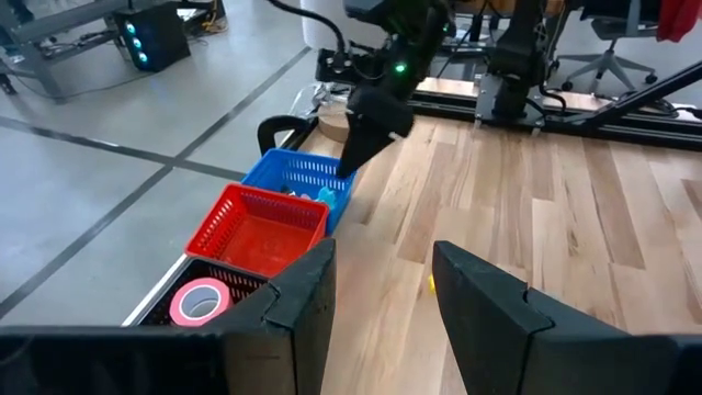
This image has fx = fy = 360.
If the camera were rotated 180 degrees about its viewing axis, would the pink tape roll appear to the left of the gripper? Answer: no
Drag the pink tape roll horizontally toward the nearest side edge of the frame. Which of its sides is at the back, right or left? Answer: right
